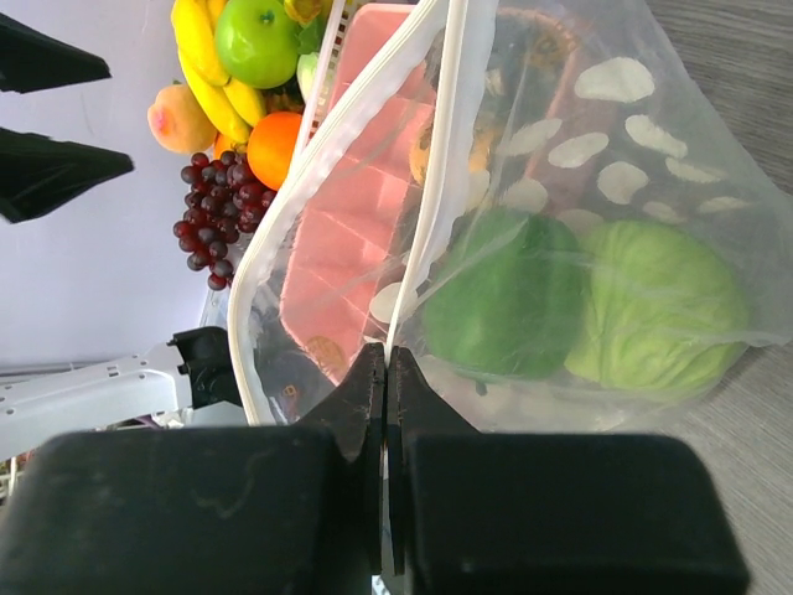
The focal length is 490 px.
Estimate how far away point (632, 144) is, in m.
0.284
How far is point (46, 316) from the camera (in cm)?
72.1
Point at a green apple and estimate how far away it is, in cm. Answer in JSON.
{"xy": [257, 42], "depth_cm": 42.0}
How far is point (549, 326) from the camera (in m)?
0.278
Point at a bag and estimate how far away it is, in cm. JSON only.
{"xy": [621, 269], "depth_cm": 27.6}
